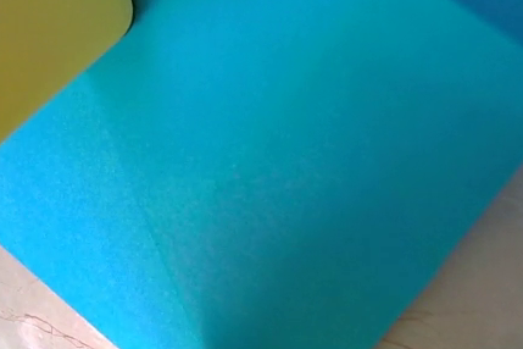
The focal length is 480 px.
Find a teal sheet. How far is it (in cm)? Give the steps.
Location: (251, 184)
Edges: (136, 13), (444, 257)
Span in pixels = sqrt((444 - 136)^2 + (257 - 13)^2) = 393 px
Real span: about 5.2 cm
Depth = focal length * real span / span in pixels = 480 * 5.2 / 393 = 6.4 cm
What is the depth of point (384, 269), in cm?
6.2
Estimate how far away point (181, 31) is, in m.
0.064
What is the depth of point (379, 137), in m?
0.055
